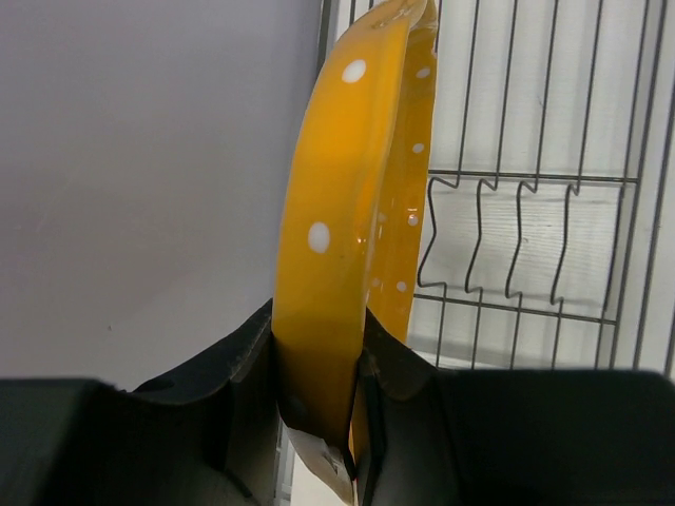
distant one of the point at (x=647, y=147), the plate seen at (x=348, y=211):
The point at (x=647, y=147)
